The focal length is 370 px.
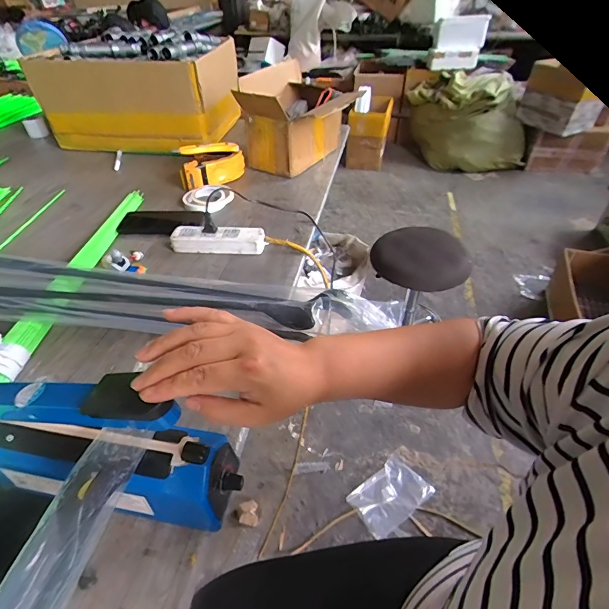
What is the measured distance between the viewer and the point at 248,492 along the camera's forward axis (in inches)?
43.65

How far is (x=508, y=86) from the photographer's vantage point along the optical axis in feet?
4.510

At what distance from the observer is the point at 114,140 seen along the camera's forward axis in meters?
0.991

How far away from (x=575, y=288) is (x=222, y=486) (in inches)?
58.94

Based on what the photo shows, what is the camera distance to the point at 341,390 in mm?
319

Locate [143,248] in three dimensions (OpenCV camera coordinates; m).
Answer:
(-0.306, -0.106, 0.707)

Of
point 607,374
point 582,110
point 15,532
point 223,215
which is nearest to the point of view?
point 607,374

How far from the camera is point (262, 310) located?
535 millimetres

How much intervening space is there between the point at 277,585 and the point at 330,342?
0.360 m

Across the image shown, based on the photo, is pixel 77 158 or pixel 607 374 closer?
pixel 607 374

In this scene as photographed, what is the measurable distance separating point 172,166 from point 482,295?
1236 millimetres

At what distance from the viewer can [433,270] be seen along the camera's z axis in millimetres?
1025

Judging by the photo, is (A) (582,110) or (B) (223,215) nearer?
(B) (223,215)

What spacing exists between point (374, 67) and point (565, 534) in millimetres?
2103

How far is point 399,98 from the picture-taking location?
1760 mm

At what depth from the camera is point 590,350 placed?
0.255 metres

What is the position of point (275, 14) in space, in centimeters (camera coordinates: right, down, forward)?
(-17.7, -175.2, 225.1)

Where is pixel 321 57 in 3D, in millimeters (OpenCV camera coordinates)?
(98, -1393, 2101)

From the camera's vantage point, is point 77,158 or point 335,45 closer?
point 77,158

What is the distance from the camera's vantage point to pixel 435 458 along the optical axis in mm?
1130

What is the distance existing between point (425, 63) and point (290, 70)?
0.944 metres

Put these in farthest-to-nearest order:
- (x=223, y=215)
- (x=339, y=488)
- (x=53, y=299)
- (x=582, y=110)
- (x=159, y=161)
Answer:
(x=582, y=110) → (x=339, y=488) → (x=159, y=161) → (x=223, y=215) → (x=53, y=299)

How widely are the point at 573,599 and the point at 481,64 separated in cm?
162.1
